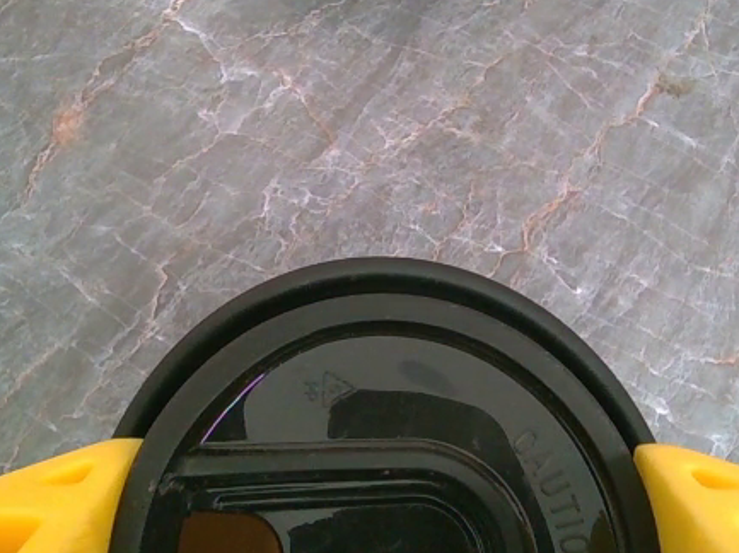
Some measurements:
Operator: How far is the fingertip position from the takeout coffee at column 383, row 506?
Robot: 5 millimetres.
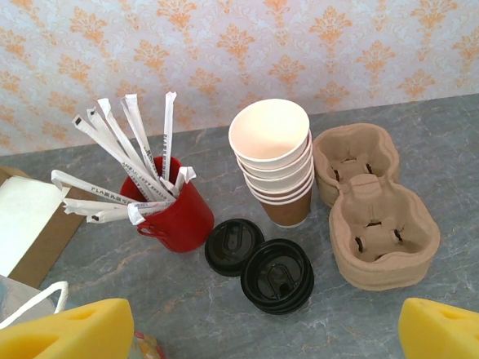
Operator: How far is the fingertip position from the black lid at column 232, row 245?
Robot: 371 millimetres.
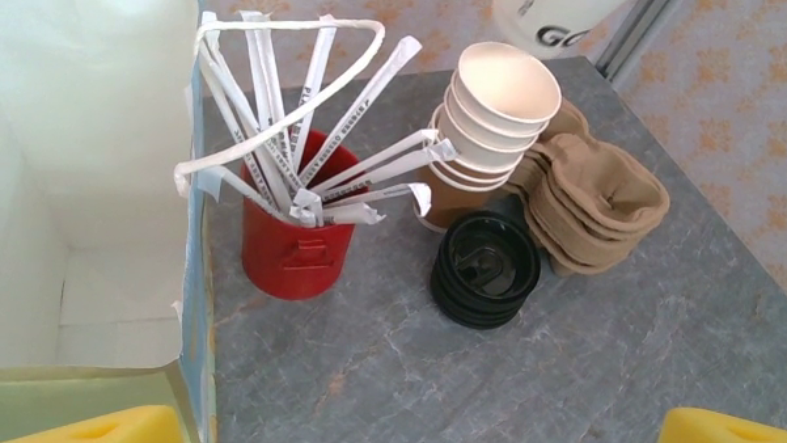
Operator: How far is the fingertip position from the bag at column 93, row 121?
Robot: 309 millimetres.
